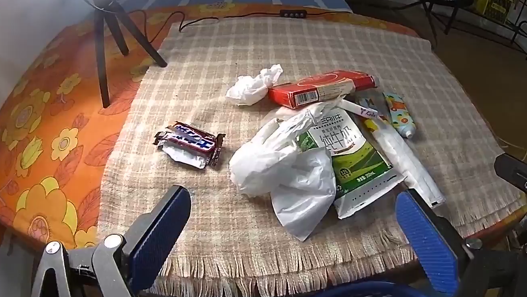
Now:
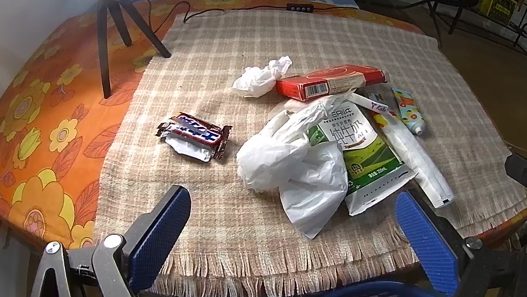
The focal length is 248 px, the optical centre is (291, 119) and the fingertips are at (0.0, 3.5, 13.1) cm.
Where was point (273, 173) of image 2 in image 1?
[264, 179]
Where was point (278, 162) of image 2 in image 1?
[268, 168]
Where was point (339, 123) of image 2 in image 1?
[328, 129]
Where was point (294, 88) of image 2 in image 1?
[284, 96]
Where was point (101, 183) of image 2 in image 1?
[102, 190]
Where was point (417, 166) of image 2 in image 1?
[407, 170]
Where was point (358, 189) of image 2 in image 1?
[347, 193]
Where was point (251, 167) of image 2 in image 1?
[243, 174]
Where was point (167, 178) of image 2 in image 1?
[165, 184]
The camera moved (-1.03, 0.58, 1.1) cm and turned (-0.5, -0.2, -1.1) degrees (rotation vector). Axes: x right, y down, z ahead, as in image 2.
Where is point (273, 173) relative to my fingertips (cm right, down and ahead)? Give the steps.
Same point in image 1: (264, 179)
Lens distortion: small
Without the rotation = (264, 179) rotated by (0.5, 0.2, 1.1) degrees = (264, 176)
Parallax in x = 264 − 273 = -9 px, too small to triangulate
Estimated depth ≈ 22.5 cm
Right of the camera = (x − centre x) × depth ÷ focal length = (273 − 291) × 22.5 ÷ 248 = -1.6 cm
Down from the camera = (y − centre y) × depth ÷ focal length = (173 − 119) × 22.5 ÷ 248 = 4.9 cm
From the fingertips = (right, down, depth) − fingertips = (-1.6, 4.9, 22.5) − (0.0, 3.5, 13.1) = (-1.6, 1.4, 9.4) cm
Between the fingers? no
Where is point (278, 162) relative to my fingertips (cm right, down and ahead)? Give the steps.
Same point in image 1: (268, 168)
Lens distortion: small
Without the rotation = (268, 168) rotated by (0.5, 0.2, 1.1) degrees = (268, 165)
Parallax in x = 268 − 278 = -10 px
Pixels from centre = 268 − 291 = -23 px
Depth = (focal length × move right − pixels from centre × move ahead) ÷ parallax = (248 × (-1.03) − (-23) × 1.1) ÷ (-10) = (-255.44 − (-25.3)) ÷ (-10) = -230.14 ÷ (-10) = 23.0 cm
Right of the camera = (x − centre x) × depth ÷ focal length = (278 − 291) × 23.0 ÷ 248 = -1.2 cm
Down from the camera = (y − centre y) × depth ÷ focal length = (162 − 119) × 23.0 ÷ 248 = 4.0 cm
From the fingertips = (right, down, depth) − fingertips = (-1.2, 4.0, 23.0) − (0.0, 3.5, 13.1) = (-1.2, 0.5, 9.9) cm
Between the fingers? no
